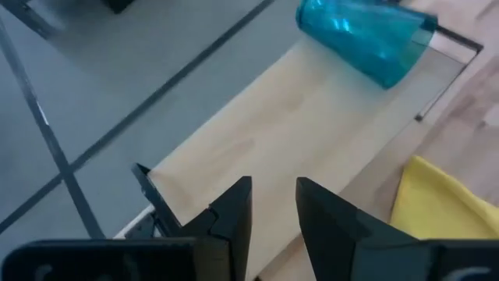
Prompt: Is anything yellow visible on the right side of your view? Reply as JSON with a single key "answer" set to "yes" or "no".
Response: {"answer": "yes"}

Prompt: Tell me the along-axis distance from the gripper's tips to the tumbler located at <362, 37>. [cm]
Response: 22.1

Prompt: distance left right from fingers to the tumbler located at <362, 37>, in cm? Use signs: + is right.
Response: 11.9

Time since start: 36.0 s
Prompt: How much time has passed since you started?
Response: 36.0 seconds

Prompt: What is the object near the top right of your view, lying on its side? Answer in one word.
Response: Cup

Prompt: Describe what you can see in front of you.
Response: A see-through teal cup lies on its side at the far end of a light wooden tray or board with dark fittings at its ends. A piece of yellow cloth is to the right, and grey tiles with dark lines are to the left. My black gripper fingers show at the bottom.

